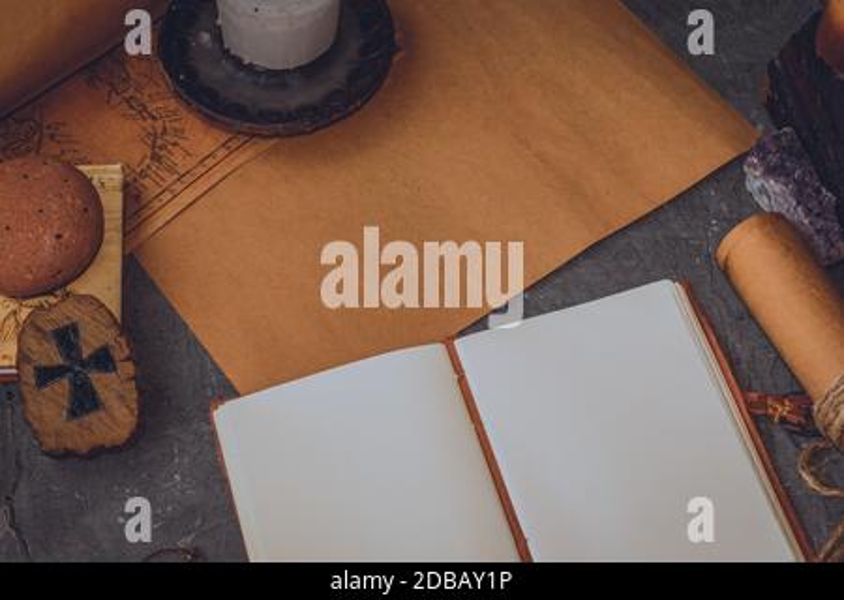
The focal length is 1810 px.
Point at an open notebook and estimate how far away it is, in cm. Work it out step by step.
Location: (512, 450)
Endpoints: (226, 462), (754, 434)
Apparent size = √((754 - 226)² + (462 - 434)²) = 529 px
True size ≈ 26.9 cm
Distance = focal length × true size / apparent size = 1810 × 26.9 / 529 = 92.0 cm
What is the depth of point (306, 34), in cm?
97.8
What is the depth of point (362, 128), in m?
1.031
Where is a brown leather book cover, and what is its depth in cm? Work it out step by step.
Location: (754, 434)
Endpoints: (687, 285), (811, 559)
Apparent size = √((811 - 687)² + (559 - 285)²) = 301 px
True size ≈ 15.4 cm
Distance = focal length × true size / apparent size = 1810 × 15.4 / 301 = 92.6 cm
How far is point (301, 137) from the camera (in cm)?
102.5
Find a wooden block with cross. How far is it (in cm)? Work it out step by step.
Location: (77, 377)
Endpoints: (62, 300), (89, 454)
Apparent size = √((89 - 62)² + (454 - 300)²) = 156 px
True size ≈ 7.9 cm
Distance = focal length × true size / apparent size = 1810 × 7.9 / 156 = 91.7 cm
